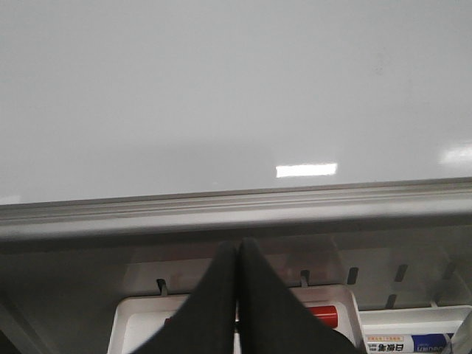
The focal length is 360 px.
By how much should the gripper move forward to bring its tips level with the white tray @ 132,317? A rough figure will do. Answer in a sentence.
I'd say 15 cm.
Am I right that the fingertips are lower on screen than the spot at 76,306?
Nope.
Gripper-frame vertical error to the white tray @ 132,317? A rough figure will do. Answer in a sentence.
I'd say 16 cm down.
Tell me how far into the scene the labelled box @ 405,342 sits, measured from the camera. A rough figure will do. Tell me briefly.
31 cm from the camera.
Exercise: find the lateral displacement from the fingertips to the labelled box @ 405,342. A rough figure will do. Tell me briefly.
15 cm right to line up with the labelled box @ 405,342.
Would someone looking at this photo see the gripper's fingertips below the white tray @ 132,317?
Nope.
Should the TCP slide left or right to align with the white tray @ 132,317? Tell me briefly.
From what I can see, left.
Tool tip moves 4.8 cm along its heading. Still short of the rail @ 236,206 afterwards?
Yep
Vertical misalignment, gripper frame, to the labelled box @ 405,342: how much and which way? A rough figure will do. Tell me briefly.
18 cm down.
